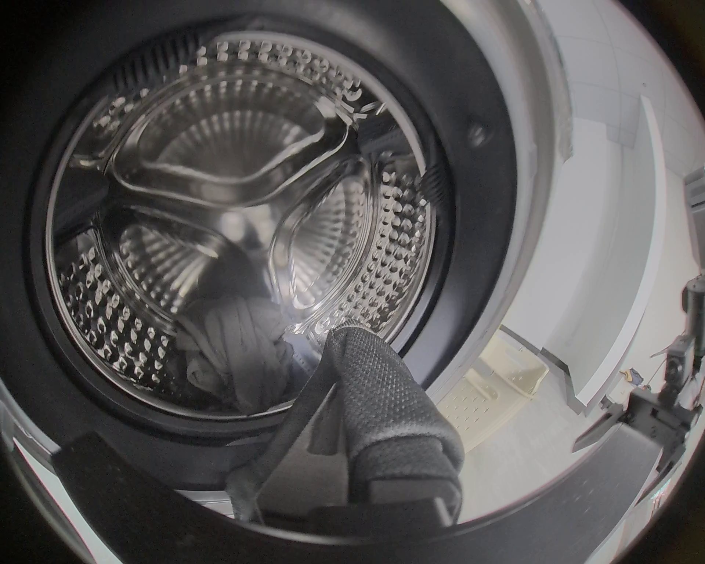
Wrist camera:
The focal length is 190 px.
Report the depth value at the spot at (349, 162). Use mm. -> 318 mm
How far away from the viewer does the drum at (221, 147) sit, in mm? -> 205 mm
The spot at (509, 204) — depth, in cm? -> 9.1 cm
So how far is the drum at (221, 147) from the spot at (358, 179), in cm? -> 24.8 cm
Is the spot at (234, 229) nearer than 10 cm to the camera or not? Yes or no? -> no
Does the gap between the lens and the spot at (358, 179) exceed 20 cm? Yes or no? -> yes
